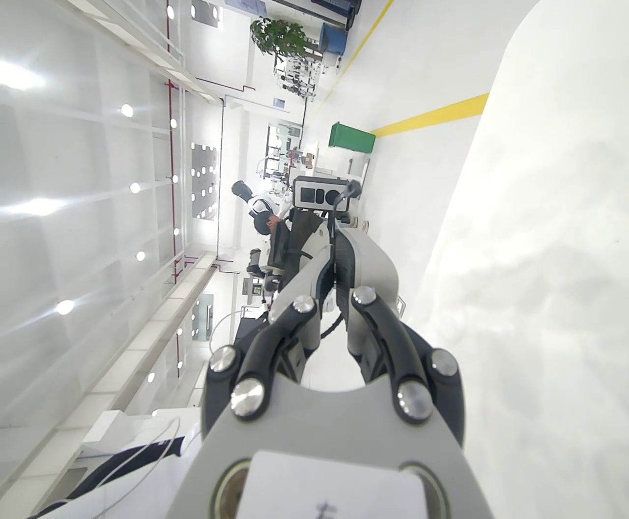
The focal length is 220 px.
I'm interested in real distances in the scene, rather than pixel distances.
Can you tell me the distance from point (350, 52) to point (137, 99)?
4.775m

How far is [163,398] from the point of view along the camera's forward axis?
5.624 meters

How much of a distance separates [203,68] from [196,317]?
7312mm

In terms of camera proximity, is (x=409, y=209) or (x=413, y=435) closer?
(x=413, y=435)

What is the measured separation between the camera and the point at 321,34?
428.8 centimetres

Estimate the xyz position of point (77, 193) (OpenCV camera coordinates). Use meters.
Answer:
(-4.428, -0.853, 3.792)

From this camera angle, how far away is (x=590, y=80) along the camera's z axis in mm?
216

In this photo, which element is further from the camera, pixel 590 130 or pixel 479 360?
pixel 479 360

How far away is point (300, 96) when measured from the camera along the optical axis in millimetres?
6483

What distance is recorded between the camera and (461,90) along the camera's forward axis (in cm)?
129.2

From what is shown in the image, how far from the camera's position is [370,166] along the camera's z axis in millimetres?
2458

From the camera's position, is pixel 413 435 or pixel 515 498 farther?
pixel 515 498

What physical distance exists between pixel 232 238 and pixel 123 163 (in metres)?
3.248

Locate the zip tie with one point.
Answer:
[349,188]

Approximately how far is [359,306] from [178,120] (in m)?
8.503

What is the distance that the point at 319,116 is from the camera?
561.2 cm

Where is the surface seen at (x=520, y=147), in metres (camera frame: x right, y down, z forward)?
(0.234, -0.119, 0.274)

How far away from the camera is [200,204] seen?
710.8 cm
